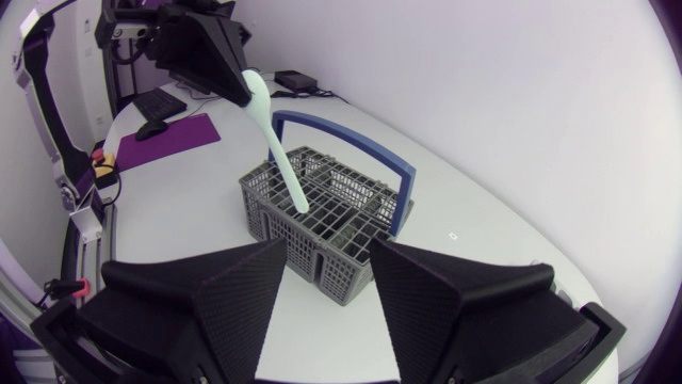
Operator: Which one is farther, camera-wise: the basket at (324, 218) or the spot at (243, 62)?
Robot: The basket at (324, 218)
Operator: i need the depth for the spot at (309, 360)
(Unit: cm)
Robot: Approx. 24.8 cm
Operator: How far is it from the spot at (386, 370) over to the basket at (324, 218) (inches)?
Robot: Approx. 8.9 in
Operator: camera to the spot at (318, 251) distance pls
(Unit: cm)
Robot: Approx. 28.4 cm
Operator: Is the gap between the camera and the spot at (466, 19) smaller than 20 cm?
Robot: No
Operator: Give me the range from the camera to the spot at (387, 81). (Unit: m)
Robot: Approx. 0.807 m
